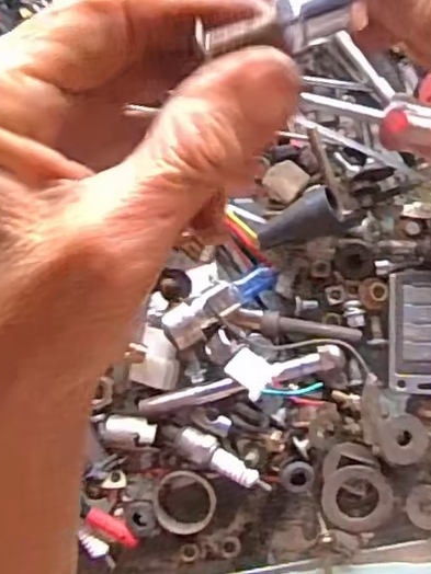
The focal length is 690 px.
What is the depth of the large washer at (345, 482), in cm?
33.2
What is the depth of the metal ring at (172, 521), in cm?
34.3
